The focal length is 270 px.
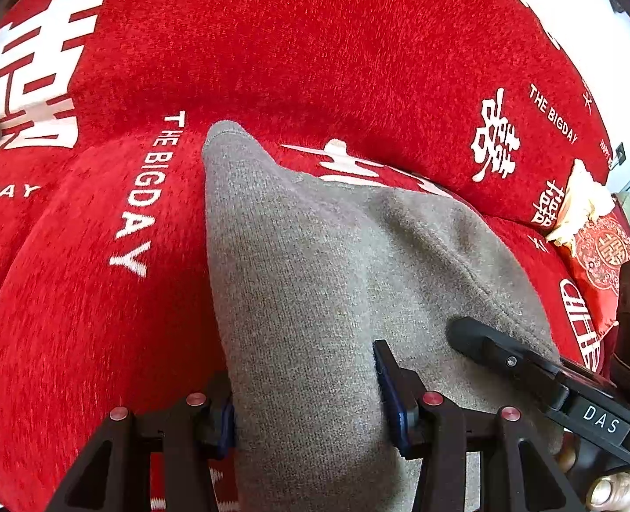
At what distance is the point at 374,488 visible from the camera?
6.4cm

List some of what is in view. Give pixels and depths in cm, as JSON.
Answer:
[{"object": "red sofa cover", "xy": [93, 293], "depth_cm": 14.4}]

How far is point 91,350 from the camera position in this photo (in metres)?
0.121

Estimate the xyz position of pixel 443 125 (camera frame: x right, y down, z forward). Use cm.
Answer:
(21.5, -22.3, 38.2)

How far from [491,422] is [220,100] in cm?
41.6

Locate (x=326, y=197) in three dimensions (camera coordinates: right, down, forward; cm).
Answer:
(0.8, -4.0, 18.2)

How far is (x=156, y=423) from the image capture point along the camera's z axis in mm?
61

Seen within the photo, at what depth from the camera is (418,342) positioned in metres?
0.124

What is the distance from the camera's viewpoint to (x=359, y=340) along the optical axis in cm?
9.8

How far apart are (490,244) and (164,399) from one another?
0.235 meters

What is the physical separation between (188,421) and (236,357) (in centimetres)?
3.0

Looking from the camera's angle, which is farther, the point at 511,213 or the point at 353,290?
the point at 511,213

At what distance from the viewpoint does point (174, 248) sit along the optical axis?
0.631 ft

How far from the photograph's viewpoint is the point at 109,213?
19.4cm

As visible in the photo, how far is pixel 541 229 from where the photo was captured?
24.55 inches

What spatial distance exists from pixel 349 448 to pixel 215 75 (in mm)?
393

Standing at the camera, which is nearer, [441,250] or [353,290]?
[353,290]

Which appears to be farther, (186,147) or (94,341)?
(186,147)
